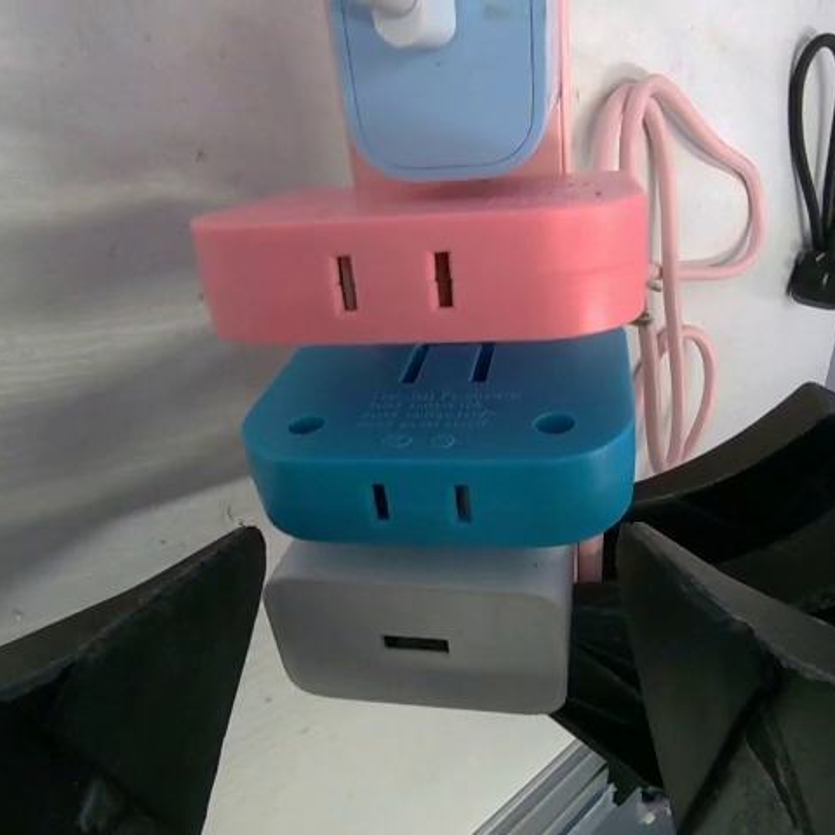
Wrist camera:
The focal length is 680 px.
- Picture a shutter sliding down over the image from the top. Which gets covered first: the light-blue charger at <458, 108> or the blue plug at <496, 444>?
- the light-blue charger
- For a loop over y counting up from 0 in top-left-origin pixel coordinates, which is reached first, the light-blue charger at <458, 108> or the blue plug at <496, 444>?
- the light-blue charger
